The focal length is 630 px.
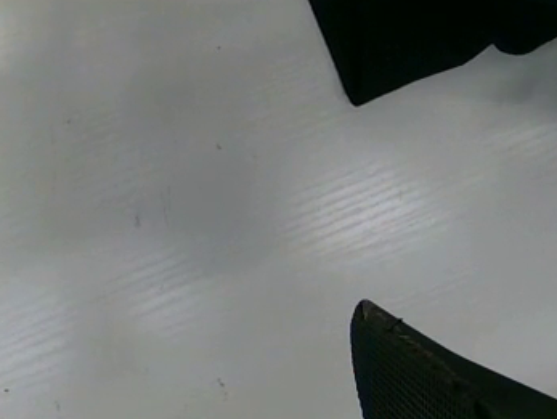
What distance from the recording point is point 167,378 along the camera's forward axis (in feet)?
1.036

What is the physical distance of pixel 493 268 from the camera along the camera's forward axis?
0.371 m

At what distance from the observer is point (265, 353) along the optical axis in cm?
33.3

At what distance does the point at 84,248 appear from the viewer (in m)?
0.282

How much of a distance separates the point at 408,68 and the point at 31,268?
7.86 inches

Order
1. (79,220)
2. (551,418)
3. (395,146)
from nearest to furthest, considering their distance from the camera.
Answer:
(551,418)
(79,220)
(395,146)

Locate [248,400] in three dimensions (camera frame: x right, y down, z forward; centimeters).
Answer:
(-1.7, 10.3, 33.7)

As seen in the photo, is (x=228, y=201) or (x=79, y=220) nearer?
(x=79, y=220)

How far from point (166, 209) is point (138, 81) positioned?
6.0cm

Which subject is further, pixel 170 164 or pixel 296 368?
pixel 296 368

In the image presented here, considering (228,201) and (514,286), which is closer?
(228,201)

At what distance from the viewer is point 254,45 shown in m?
0.287

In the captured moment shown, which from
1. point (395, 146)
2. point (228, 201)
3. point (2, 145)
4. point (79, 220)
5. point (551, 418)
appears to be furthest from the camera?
point (395, 146)

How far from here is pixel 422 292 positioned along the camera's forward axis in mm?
358

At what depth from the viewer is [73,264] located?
0.282m

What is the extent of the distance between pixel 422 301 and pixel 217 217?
131 mm

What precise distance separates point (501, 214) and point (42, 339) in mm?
251

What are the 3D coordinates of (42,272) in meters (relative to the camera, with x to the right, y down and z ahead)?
(-0.108, 0.029, 0.278)

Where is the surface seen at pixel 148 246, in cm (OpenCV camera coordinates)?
(-6.2, 1.7, 29.3)

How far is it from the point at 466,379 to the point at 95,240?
216 mm

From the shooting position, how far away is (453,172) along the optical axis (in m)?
0.344

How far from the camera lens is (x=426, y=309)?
0.363 metres

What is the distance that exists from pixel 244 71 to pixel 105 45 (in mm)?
63
